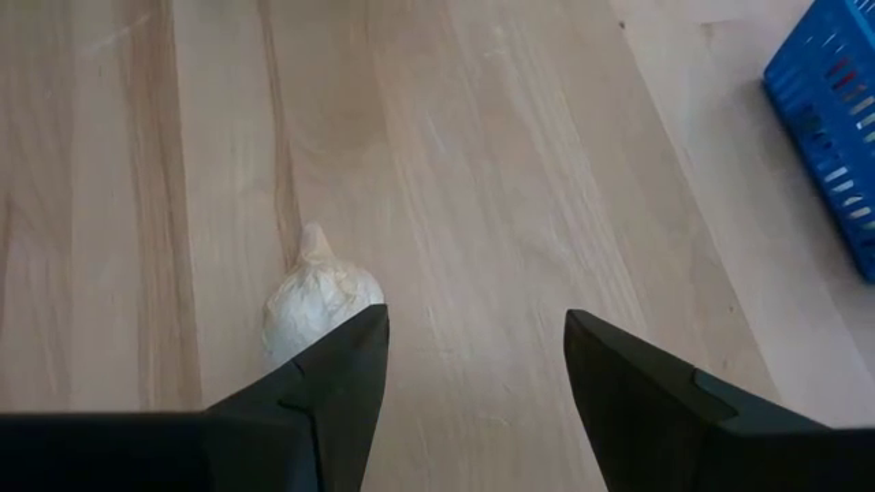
Question: What is the current distance between the fingertips and the blue basket located at <822, 67>?
Answer: 21.7 centimeters

Question: how far sideways is the whitish garlic bulb located at <330, 289> from the tool tip
Answer: left: 4.7 centimeters

Question: The whitish garlic bulb located at <330, 289> — how far ahead of the fingertips along the approach axis?
Answer: 3.7 centimeters

